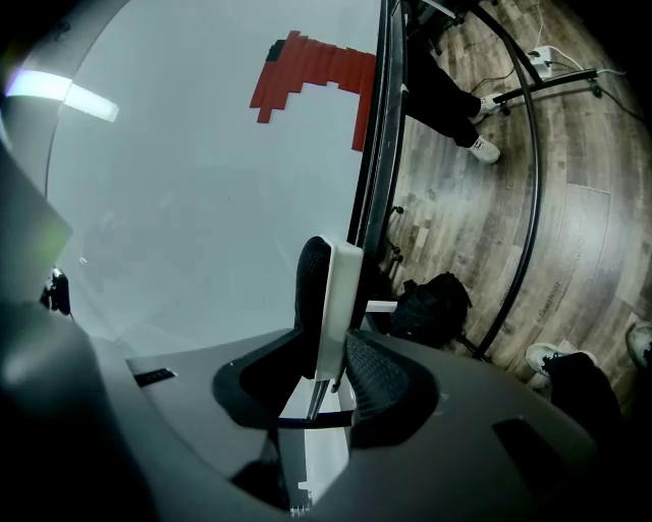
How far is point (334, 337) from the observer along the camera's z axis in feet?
0.316

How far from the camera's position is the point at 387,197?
0.093m

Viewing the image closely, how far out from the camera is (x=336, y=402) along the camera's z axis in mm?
293

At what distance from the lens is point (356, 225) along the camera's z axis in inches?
4.74

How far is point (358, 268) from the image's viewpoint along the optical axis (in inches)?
3.75

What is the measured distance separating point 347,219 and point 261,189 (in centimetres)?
7.1

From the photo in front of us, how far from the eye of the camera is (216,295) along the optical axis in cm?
12.7

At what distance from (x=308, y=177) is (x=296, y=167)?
0.011 metres

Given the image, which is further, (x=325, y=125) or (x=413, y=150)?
(x=413, y=150)

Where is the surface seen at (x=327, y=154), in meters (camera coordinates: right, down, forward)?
(0.002, -0.078, 0.102)

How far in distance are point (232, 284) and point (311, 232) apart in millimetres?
85

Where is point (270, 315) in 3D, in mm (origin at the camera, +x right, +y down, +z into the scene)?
(-53, 55, 139)

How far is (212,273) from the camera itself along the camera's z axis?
0.394 ft

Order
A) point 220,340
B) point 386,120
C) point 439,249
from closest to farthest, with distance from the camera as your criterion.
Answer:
point 386,120 < point 220,340 < point 439,249

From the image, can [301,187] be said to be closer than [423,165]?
Yes

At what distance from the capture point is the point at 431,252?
2.933ft

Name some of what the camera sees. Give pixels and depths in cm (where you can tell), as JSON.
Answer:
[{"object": "eraser", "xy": [327, 297], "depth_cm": 9.4}, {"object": "whiteboard", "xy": [203, 203], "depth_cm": 10.1}, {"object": "black curved stand tube", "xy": [534, 203]}, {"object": "red marking", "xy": [316, 72]}]

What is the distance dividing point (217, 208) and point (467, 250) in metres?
1.000
